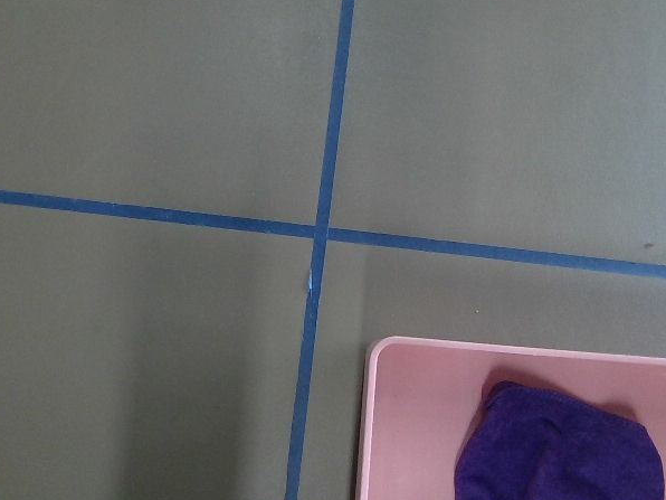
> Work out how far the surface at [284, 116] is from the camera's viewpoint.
about 409mm
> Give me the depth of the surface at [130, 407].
about 383mm
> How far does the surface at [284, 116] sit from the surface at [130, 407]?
about 250mm
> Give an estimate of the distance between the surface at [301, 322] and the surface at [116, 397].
about 147mm
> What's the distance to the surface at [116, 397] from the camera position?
about 384mm
